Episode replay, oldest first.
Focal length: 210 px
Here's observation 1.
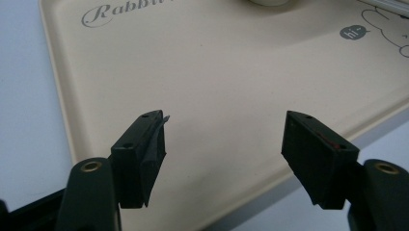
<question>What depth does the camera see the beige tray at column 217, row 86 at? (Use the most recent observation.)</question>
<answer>The camera is 168mm from the beige tray at column 217, row 86.</answer>
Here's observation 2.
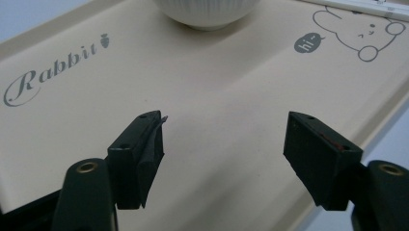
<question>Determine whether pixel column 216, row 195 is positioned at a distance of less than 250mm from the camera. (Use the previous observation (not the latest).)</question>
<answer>yes</answer>
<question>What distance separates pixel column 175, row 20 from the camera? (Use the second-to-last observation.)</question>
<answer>Around 208mm.</answer>
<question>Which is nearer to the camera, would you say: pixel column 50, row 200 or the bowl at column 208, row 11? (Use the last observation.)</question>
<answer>That's pixel column 50, row 200.</answer>
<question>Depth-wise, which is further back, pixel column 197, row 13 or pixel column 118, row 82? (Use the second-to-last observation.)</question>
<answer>Farther: pixel column 197, row 13</answer>
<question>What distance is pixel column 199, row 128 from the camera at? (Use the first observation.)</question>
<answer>It's about 149mm away.</answer>
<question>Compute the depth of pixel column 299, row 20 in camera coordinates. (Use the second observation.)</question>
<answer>Around 206mm.</answer>
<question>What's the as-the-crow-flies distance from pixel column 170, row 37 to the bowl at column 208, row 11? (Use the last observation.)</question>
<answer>They're about 60mm apart.</answer>
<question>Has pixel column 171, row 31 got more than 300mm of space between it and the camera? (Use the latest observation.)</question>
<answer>no</answer>
